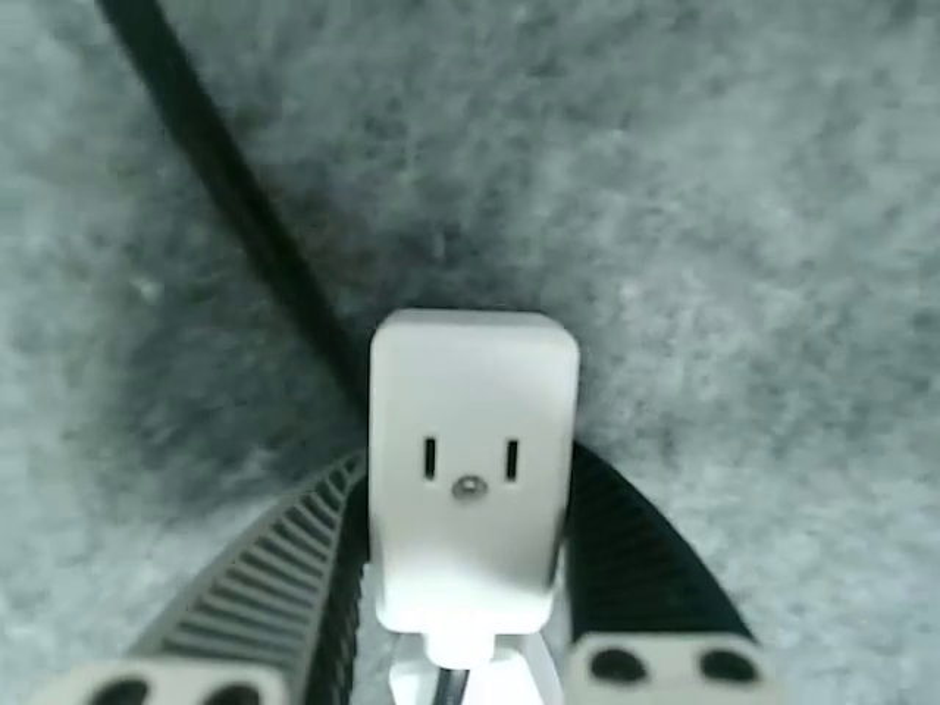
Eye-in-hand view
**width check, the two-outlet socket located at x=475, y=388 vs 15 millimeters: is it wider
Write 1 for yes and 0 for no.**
1

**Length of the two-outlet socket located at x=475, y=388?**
Approx. 55 millimeters.

